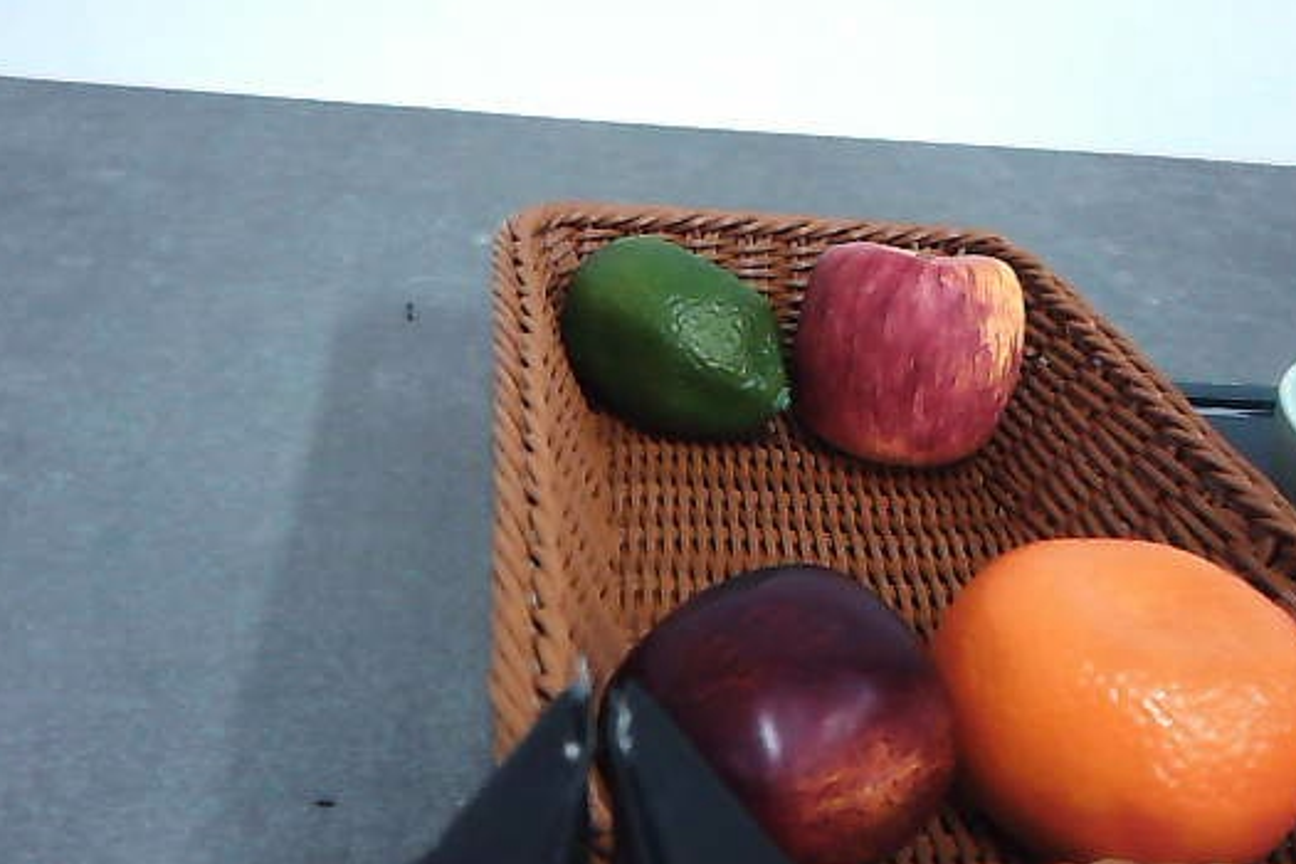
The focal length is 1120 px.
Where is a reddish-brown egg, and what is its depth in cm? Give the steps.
Position in the image: (788, 712)
Opposite edges: (704, 594), (924, 820)
Size in the image = sqrt((924 - 704)^2 + (820 - 594)^2) = 315 px
True size: about 5.8 cm
Depth = focal length * true size / size in the image = 1120 * 5.8 / 315 = 20.6 cm
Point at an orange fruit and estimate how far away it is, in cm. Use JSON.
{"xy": [1131, 699], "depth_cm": 21.2}
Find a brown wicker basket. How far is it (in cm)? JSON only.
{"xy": [556, 507], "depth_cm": 24.8}
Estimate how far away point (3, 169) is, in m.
0.55
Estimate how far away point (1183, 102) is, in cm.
74.2
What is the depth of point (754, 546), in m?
0.33
